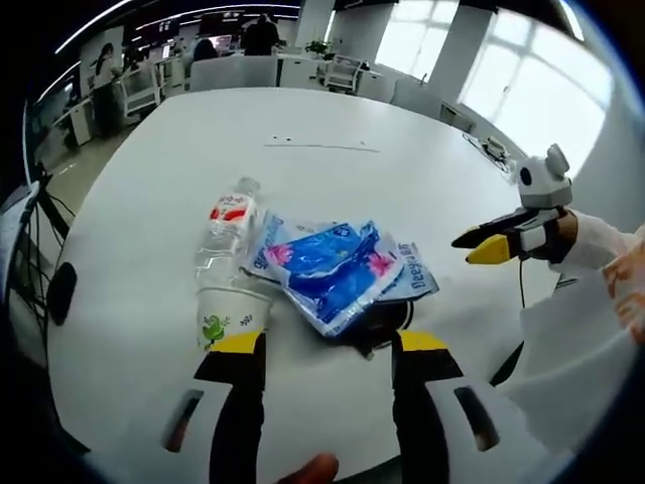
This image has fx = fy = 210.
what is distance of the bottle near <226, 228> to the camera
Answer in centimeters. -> 20.9 centimeters
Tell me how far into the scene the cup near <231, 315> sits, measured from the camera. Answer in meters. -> 0.151 meters
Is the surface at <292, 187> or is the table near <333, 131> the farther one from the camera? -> the table near <333, 131>
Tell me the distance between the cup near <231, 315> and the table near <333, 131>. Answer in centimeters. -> 53.1 centimeters
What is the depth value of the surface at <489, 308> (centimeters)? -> 28.6 centimeters
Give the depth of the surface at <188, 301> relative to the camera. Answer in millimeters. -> 197 millimeters
